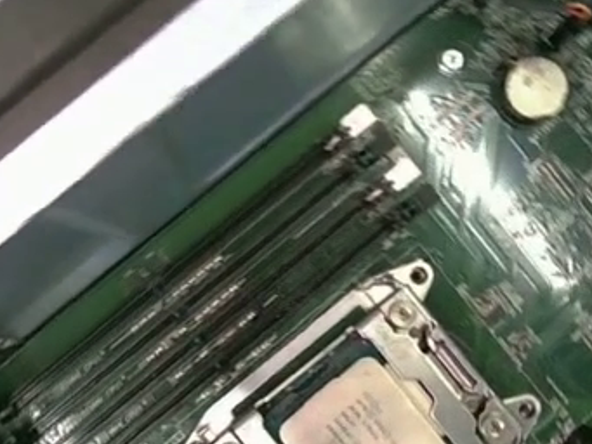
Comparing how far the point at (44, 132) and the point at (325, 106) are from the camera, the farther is the point at (325, 106).
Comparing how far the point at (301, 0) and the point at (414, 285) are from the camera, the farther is the point at (414, 285).
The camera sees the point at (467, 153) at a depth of 23 cm.
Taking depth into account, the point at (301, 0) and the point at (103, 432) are 18 cm apart.
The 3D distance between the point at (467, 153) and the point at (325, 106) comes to 5 cm.
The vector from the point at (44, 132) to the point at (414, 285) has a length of 17 cm.
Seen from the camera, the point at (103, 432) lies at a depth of 21 cm.
